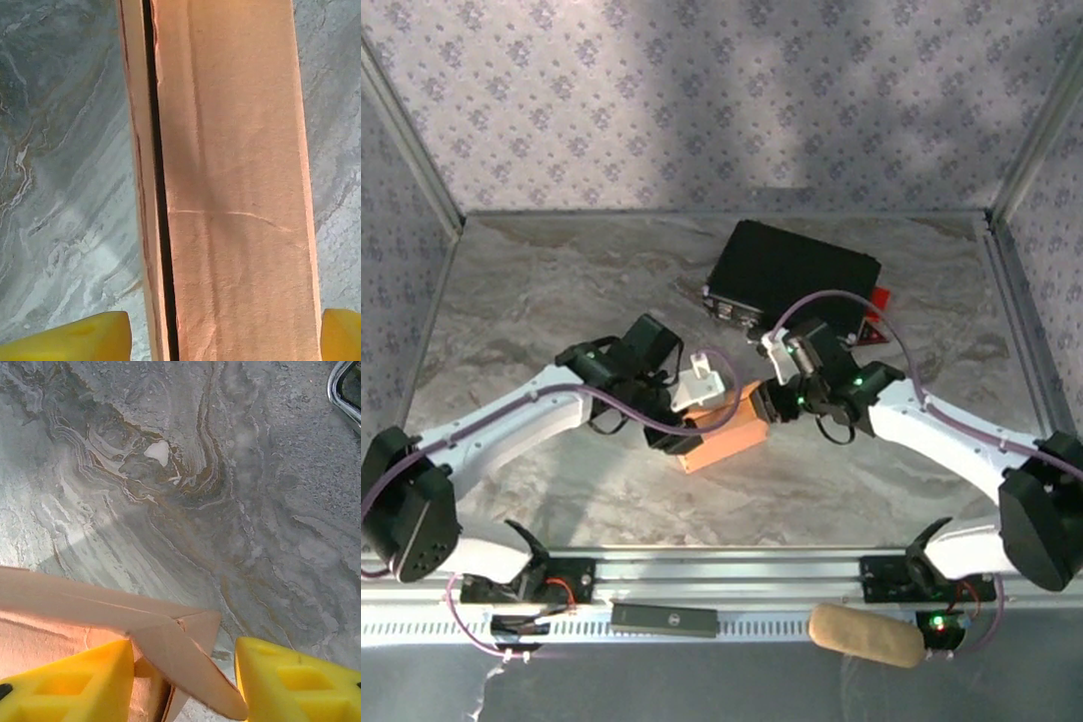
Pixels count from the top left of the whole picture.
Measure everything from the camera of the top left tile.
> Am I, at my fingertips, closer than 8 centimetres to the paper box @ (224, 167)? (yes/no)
yes
